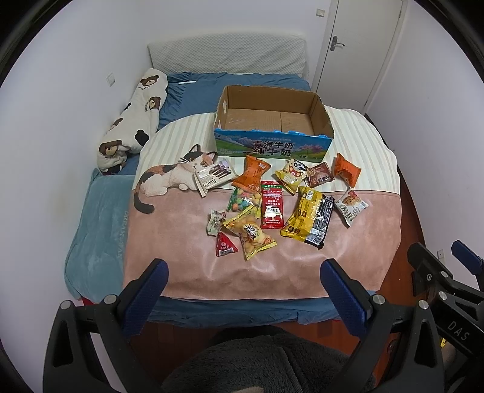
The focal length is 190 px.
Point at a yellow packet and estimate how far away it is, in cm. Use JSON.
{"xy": [304, 213], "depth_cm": 50.1}
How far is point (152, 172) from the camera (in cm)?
55.3
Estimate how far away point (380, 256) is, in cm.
46.4
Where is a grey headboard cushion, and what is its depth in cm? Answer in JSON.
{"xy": [227, 57], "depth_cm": 130.5}
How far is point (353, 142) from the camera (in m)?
0.596
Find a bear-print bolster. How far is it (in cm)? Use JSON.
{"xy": [133, 121], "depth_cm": 97.8}
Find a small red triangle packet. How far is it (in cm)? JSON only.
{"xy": [224, 245], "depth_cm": 47.6}
